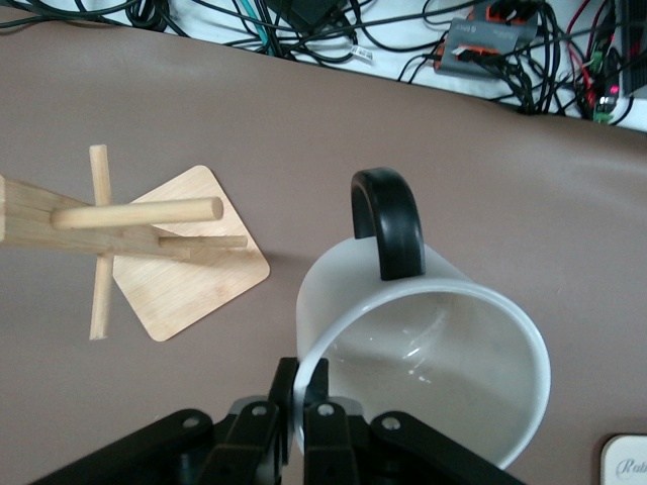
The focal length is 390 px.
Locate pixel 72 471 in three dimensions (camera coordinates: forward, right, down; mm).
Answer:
(91, -59, 52)

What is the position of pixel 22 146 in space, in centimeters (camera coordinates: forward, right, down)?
(46.0, -36.0, -12.0)

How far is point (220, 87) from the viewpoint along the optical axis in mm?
494

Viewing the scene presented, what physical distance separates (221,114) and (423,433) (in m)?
0.47

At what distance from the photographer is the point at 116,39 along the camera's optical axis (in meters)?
0.48

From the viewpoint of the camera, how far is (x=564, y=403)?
1.744ft

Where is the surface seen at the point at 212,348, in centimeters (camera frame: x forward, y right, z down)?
(47.6, -13.9, 12.3)

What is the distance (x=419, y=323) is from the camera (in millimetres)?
208

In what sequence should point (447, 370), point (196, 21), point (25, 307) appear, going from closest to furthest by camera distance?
point (447, 370) → point (25, 307) → point (196, 21)

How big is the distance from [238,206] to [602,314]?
52.2 centimetres

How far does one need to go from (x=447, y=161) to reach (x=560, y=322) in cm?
27.3

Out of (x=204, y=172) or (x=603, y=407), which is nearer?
(x=204, y=172)

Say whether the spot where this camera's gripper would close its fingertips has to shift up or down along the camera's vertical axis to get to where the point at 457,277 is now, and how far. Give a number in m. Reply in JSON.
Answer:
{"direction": "up", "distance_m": 0.052}

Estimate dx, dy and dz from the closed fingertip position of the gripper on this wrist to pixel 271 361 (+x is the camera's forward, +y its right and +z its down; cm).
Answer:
(31.9, -5.8, 7.9)

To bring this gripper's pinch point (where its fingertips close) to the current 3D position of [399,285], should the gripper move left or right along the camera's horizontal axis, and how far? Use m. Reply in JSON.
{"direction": "right", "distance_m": 0.034}

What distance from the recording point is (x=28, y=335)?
45.0cm

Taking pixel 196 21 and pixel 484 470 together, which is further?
pixel 196 21

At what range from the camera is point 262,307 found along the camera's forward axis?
486mm

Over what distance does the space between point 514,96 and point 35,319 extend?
67.8cm

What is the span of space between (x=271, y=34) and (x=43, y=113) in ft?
0.96

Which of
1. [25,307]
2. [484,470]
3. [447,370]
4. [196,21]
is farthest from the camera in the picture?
[196,21]

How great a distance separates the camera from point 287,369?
0.493 feet

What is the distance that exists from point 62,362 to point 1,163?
9.61 inches

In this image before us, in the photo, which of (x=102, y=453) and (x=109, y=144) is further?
(x=109, y=144)

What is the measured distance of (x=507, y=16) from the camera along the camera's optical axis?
1.719ft

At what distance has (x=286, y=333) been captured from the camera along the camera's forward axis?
48.8 cm

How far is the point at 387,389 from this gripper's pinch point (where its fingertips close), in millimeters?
56
